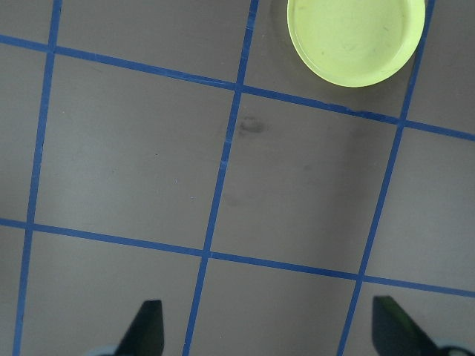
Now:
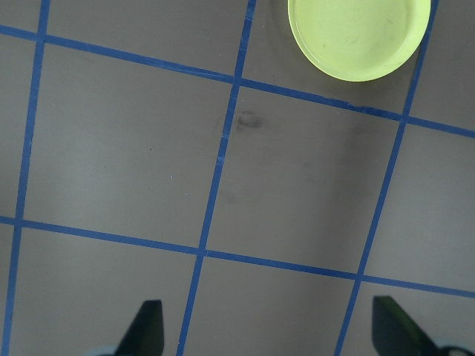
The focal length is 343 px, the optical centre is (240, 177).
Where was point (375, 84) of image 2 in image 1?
[373, 89]
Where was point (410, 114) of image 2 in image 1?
[408, 118]
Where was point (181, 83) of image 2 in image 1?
[185, 90]
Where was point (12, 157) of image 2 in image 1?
[23, 163]
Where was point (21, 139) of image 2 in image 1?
[32, 146]
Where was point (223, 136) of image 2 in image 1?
[226, 141]
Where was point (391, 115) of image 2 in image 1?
[389, 119]
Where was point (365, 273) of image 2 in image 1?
[366, 273]
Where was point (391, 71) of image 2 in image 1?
[388, 76]
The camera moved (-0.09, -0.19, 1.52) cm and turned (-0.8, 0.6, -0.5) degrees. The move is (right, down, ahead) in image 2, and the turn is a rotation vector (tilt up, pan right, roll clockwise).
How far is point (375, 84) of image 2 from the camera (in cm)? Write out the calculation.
Match in image 1: (373, 89)
Lens distortion: small
With the camera's turn undone = (373, 89) rotated by (0.8, -0.6, 0.5) degrees = (370, 85)
Parallax in x = 370 - 375 = -5 px, too small to triangulate
Depth ≈ 46.2 cm
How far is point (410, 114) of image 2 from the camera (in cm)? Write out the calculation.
Match in image 1: (408, 118)
Lens distortion: small
With the camera's turn undone = (408, 118) rotated by (0.8, -0.6, 0.5) degrees = (405, 115)
Parallax in x = 405 - 410 = -5 px, too small to triangulate
Depth ≈ 47.4 cm
